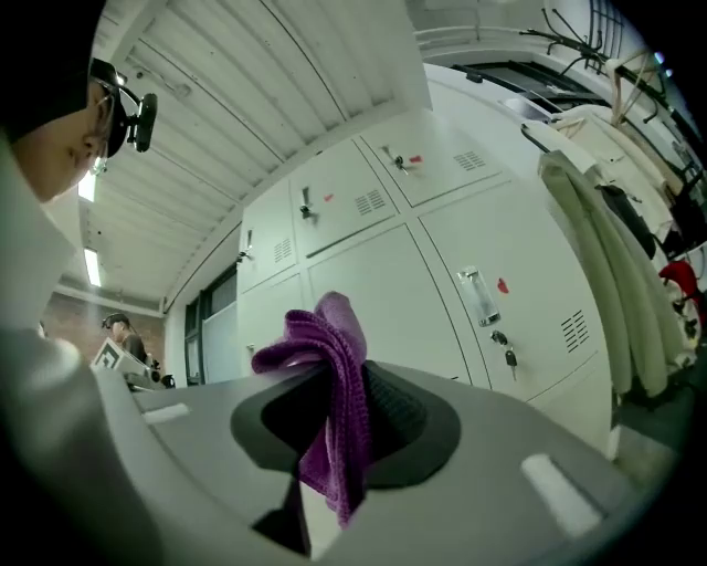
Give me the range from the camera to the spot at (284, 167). The spot at (284, 167) sits about 1.432m away.
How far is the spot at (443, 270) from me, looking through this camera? I'd say 0.299m.
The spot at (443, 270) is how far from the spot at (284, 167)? 1.797m or so.
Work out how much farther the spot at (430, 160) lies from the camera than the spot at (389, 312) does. Estimated 0.048m.
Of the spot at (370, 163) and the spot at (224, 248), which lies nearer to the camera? The spot at (370, 163) is in front.
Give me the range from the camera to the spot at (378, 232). Its depth is about 0.375m.
